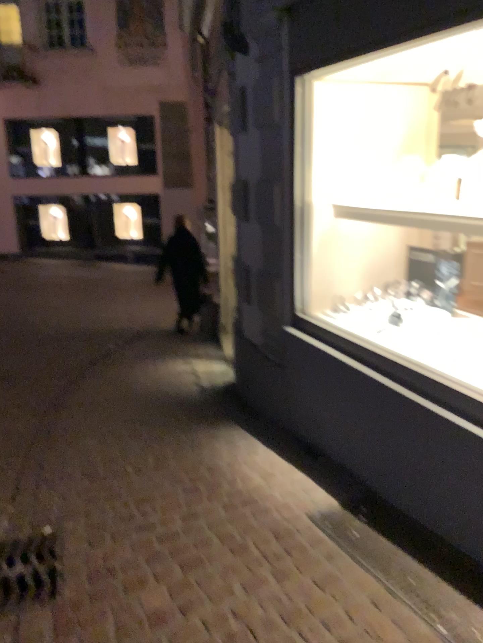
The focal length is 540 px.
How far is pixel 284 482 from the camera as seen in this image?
2539mm

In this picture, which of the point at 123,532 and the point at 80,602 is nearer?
the point at 80,602

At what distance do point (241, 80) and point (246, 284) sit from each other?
123 cm

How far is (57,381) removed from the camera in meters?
4.31

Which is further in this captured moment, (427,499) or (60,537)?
(60,537)

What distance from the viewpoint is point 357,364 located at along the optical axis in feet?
8.13

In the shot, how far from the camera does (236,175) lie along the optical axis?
10.8 ft

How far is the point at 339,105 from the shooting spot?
294 cm

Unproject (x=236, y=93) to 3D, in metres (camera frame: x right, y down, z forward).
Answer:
(-0.02, -1.35, 3.28)

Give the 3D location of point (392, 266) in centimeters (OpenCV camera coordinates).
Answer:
(94, -30, 335)

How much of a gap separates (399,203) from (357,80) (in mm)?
678

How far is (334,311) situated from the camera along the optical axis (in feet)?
10.1

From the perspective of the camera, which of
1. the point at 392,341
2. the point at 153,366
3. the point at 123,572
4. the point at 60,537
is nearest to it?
the point at 123,572

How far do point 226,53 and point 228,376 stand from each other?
93.3 inches

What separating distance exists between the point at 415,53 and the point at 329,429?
1.84 m

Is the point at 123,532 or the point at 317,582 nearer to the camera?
the point at 317,582

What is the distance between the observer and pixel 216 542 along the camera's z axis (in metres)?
2.08

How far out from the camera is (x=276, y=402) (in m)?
3.23

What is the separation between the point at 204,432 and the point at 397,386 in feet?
4.55

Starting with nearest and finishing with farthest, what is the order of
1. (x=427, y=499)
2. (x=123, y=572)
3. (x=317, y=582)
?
(x=317, y=582), (x=123, y=572), (x=427, y=499)

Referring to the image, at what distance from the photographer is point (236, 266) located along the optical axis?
3.59m

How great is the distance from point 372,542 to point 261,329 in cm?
158

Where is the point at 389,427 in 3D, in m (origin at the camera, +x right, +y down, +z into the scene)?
(0.62, 0.47, 2.26)
